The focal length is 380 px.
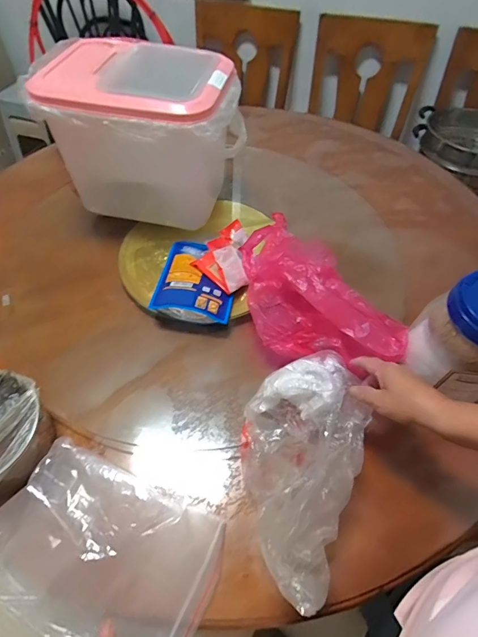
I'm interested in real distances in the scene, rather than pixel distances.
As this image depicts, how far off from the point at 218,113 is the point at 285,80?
3.158 feet

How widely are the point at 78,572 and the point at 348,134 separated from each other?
106.9cm

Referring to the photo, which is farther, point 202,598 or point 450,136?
point 450,136

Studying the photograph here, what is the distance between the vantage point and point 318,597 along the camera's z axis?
38.3cm

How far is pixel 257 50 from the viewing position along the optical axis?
1.334m

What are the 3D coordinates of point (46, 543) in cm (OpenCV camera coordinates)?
(-23.4, 27.4, 46.7)

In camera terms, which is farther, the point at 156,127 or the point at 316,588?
the point at 156,127

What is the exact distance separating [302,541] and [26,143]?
6.354ft

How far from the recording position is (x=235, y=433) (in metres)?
0.573

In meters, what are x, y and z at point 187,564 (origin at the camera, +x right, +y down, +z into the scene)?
(-0.063, 0.298, 0.463)

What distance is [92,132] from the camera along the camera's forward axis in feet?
1.929

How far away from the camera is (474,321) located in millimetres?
437

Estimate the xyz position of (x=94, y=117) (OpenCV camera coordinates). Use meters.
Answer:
(-0.214, -0.297, 0.567)

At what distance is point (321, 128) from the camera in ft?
3.373

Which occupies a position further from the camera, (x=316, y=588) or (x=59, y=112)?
(x=59, y=112)

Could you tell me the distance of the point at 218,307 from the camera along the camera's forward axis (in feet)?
2.109

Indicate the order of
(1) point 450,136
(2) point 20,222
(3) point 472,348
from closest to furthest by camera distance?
(3) point 472,348 < (2) point 20,222 < (1) point 450,136

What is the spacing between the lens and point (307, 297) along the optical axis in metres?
0.558

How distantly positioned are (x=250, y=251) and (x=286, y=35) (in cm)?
105.0

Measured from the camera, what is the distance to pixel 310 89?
1326 mm

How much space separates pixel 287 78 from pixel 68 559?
58.50 inches

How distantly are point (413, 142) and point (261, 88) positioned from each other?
23.03 inches

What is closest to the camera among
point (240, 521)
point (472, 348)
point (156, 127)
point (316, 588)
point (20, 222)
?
point (316, 588)
